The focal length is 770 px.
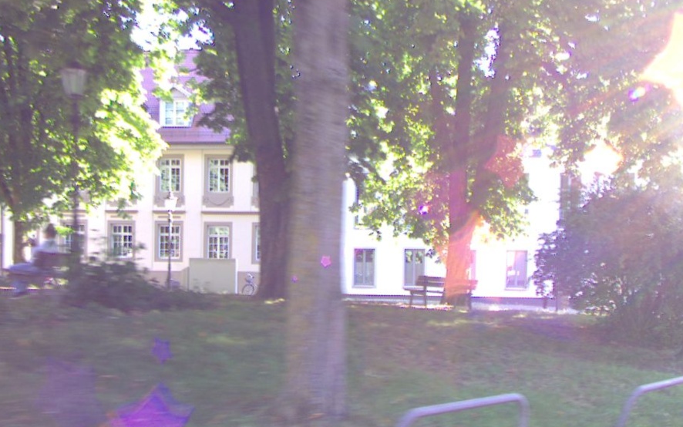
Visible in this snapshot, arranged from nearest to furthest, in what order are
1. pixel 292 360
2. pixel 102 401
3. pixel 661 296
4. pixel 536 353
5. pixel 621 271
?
pixel 102 401
pixel 292 360
pixel 536 353
pixel 621 271
pixel 661 296

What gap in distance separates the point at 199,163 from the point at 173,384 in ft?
111

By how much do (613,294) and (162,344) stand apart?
31.2 feet

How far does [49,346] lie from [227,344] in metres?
2.16

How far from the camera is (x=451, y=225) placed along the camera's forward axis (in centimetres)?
2518

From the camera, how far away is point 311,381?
5.89m

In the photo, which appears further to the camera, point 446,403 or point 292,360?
point 446,403

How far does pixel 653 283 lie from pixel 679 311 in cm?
83

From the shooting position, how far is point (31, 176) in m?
24.3

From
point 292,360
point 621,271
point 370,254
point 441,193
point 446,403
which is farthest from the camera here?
point 370,254

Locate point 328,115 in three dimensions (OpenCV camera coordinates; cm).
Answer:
(-12, -73, 609)

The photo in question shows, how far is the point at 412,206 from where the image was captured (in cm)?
2677

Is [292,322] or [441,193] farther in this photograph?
[441,193]

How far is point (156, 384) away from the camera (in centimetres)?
608

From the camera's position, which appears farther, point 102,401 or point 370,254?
point 370,254

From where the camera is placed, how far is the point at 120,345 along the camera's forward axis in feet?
23.1

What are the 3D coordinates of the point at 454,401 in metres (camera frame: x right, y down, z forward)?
(1.04, 1.68, 7.13)

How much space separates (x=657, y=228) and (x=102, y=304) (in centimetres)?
918

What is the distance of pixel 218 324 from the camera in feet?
29.9

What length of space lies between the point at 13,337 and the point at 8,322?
661mm

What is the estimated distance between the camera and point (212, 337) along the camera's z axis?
8.33 m

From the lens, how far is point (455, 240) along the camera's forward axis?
2499 centimetres

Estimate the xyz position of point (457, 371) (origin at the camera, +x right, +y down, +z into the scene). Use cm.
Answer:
(133, 177, 897)
